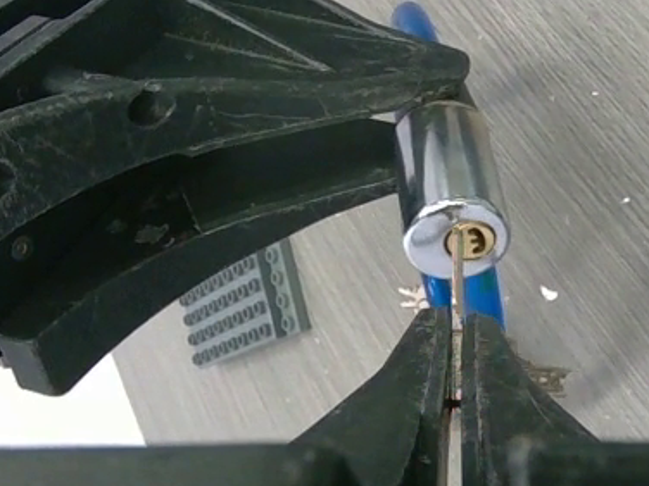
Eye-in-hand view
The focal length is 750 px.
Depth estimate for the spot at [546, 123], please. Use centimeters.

Around 33.7 centimeters.

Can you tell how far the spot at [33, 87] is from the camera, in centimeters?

About 16.1 centimeters from the camera.

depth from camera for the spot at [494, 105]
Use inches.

Approximately 14.3 inches.

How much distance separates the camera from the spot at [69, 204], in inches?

It's about 7.4 inches away.

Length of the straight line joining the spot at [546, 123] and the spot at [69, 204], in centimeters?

I get 22.5 centimeters.

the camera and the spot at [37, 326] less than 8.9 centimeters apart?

No.

